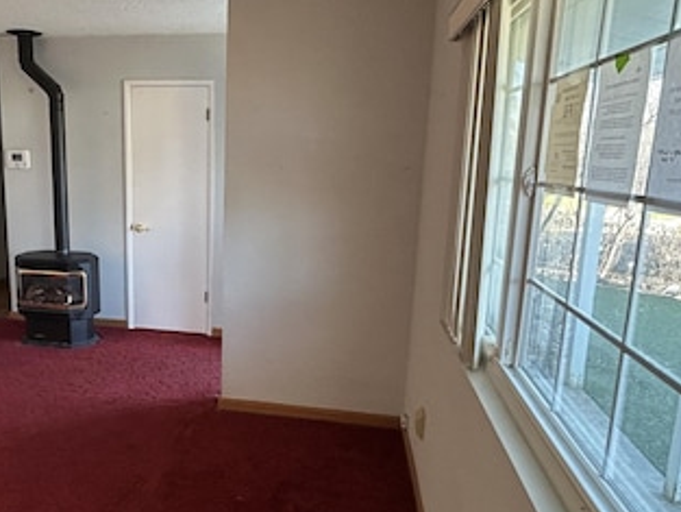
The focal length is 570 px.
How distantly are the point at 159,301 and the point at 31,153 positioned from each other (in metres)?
1.68

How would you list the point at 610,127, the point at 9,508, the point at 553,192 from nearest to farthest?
the point at 610,127 < the point at 553,192 < the point at 9,508

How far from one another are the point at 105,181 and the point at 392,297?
8.80 feet

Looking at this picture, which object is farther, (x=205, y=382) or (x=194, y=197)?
(x=194, y=197)

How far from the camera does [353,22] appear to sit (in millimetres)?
3013

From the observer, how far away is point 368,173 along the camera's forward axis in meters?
3.13

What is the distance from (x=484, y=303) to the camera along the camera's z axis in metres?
1.90

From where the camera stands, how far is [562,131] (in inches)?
57.4

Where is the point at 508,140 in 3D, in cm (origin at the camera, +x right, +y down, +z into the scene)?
(49, -35, 189)

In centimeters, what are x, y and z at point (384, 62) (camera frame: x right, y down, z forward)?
(19, -100, 303)

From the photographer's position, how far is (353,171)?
314 centimetres

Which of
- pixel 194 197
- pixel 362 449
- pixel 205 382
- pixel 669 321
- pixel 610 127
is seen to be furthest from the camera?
pixel 194 197

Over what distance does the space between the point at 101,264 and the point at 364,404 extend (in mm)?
2633

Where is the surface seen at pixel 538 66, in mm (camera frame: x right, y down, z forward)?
(501, -505, 1651)

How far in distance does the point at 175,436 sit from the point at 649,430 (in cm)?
246

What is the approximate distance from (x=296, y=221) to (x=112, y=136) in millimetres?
2184

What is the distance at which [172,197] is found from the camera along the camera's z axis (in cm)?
447

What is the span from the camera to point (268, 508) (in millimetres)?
2427

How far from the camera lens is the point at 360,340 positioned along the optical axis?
3.30m

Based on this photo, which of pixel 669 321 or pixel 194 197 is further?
pixel 194 197

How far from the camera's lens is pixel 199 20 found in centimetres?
384

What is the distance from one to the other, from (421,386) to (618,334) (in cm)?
168
